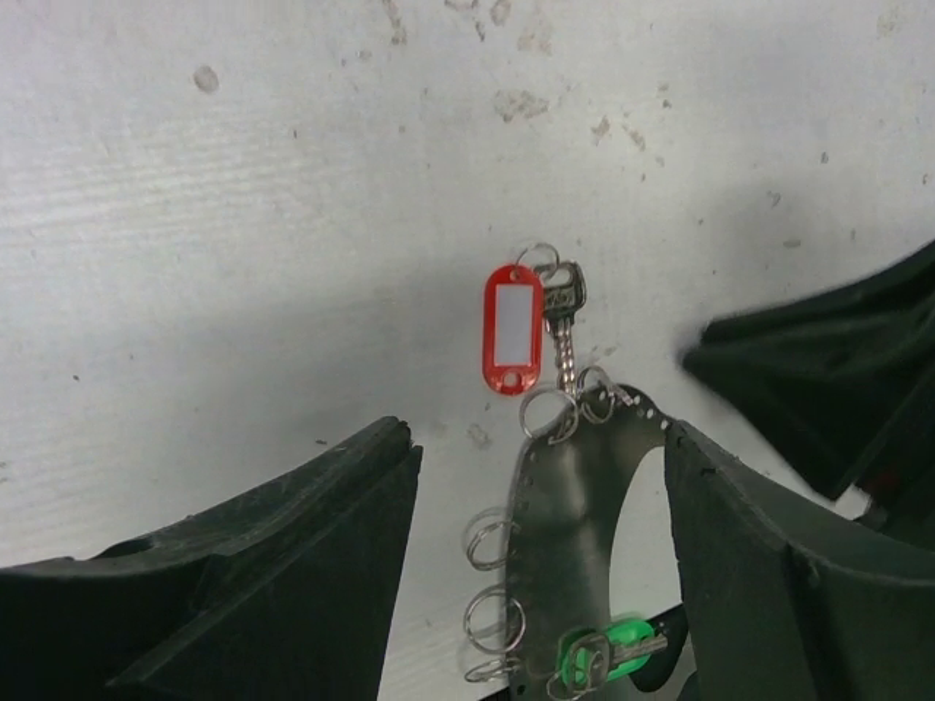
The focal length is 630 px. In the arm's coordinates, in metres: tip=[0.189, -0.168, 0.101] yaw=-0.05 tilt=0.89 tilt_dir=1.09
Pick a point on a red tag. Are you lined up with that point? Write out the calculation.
Red tag: pixel (516, 288)
Going straight down, the gripper lands at: (430, 382)
Gap right in the image ≈ 0.031 m
Gap up in the image ≈ 0.034 m
Image right, in the arm's axes = (cos(yaw), sin(yaw)) = (cos(-0.05), sin(-0.05)) = (0.999, -0.050)
Image up, in the arm's axes = (-sin(yaw), cos(yaw)) = (0.050, 0.999)
Move = gap right × image right + gap up × image up = 0.031 × (0.999, -0.050) + 0.034 × (0.050, 0.999) = (0.033, 0.032) m
Goal = tip + move = (0.189, -0.168) + (0.033, 0.032) = (0.222, -0.136) m
Distance to move = √(0.033² + 0.032²) = 0.046 m
Lined up (within 0.02 m)? 0.046 ≥ 0.02, so no
